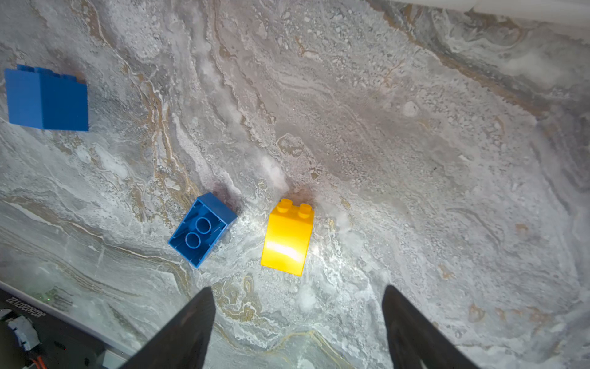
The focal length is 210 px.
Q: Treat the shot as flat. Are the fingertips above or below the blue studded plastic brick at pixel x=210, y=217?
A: Below.
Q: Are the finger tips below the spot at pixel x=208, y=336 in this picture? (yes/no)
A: No.
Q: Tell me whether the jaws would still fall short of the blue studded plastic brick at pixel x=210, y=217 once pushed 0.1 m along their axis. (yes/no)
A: No.
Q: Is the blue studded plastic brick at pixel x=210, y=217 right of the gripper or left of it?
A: Left.
